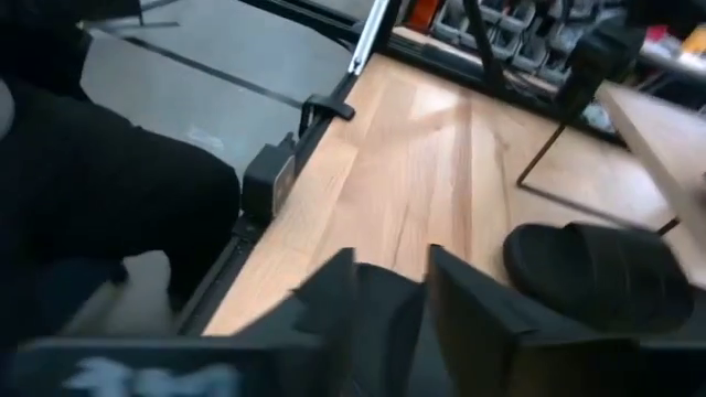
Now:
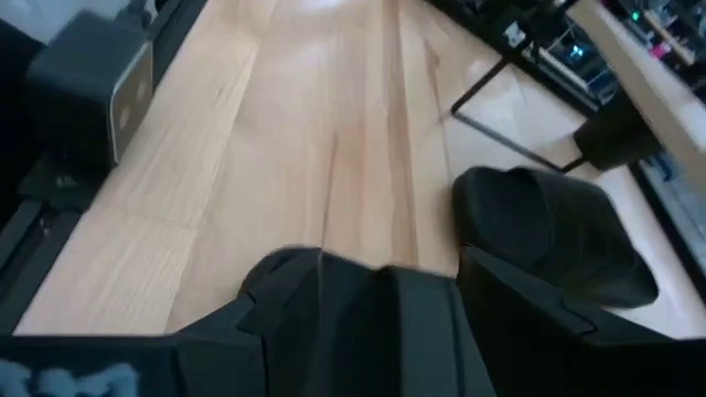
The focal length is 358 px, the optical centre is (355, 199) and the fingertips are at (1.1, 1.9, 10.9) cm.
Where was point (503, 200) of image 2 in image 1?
[551, 248]
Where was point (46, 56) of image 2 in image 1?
[251, 166]
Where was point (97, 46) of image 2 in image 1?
[270, 159]
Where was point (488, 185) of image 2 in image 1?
[533, 237]
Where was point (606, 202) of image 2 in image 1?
[664, 250]
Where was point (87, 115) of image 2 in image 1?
[263, 191]
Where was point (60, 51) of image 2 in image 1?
[256, 163]
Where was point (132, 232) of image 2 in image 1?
[278, 254]
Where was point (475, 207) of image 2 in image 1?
[518, 252]
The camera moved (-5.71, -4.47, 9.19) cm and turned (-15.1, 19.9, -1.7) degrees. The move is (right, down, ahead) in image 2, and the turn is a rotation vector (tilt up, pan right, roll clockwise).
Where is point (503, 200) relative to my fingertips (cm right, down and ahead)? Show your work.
Same point in image 1: (551, 248)
Lens distortion: small
Without the rotation = (551, 248) rotated by (15.1, -19.9, 1.7) degrees = (410, 155)
Shift in x = 410 - 503 = -93 px
Pixels from centre = 410 - 355 = 55 px
Depth = (focal length * move right - pixels from centre * move ahead) / shift = (358 * (-5.71) - 55 * 9.19) / (-93) = (-2044.18 - 505.45) / (-93) = -2549.63 / (-93) = 27.4 cm
Right of the camera = (x - centre x) * depth / focal length = (503 - 355) * 27.4 / 358 = 11.3 cm
Down from the camera = (y - centre y) * depth / focal length = (200 - 199) * 27.4 / 358 = 0.1 cm
From the fingertips = (right, down, depth) - fingertips = (11.3, 0.1, 27.4) - (1.1, 1.9, 10.9) = (10.2, -1.8, 16.5) cm
Between the fingers? no
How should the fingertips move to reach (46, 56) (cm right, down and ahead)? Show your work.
Same point in image 1: (251, 166)
Lens distortion: small, but the point shifts too little to triangulate reliably
Estimated depth: about 11.9 cm
Right of the camera = (x - centre x) * depth / focal length = (46 - 355) * 11.9 / 358 = -10.3 cm
Down from the camera = (y - centre y) * depth / focal length = (56 - 199) * 11.9 / 358 = -4.8 cm
From the fingertips = (right, down, depth) - fingertips = (-10.3, -4.8, 11.9) - (1.1, 1.9, 10.9) = (-11.4, -6.7, 1.0) cm
Between the fingers? no
